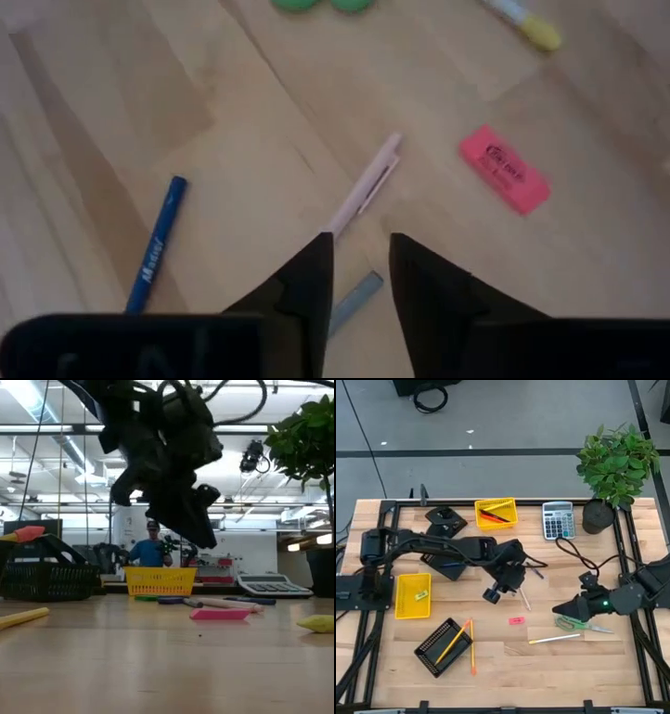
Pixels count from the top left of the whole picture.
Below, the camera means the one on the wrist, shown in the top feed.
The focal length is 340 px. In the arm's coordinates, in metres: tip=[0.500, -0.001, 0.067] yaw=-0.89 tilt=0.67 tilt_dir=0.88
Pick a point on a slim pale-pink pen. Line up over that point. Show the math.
Slim pale-pink pen: at (363, 197)
Going straight down, the gripper lands at: (377, 268)
Error right in the picture ≈ -0.006 m
Error up in the picture ≈ 0.040 m
Picture right, in the arm's axes = (cos(yaw), sin(yaw)) = (cos(-0.89), sin(-0.89)) = (0.629, -0.777)
Picture up, in the arm's axes = (-sin(yaw), cos(yaw)) = (0.777, 0.629)
Move = error right × picture right + error up × picture up = -0.006 × (0.629, -0.777) + 0.040 × (0.777, 0.629) = (0.027, 0.030) m
Goal = tip + move = (0.500, -0.001) + (0.027, 0.030) = (0.527, 0.029) m
Distance to move = √(0.027² + 0.030²) = 0.040 m
Lined up already (within 0.02 m)? 0.040 ≥ 0.02, so no
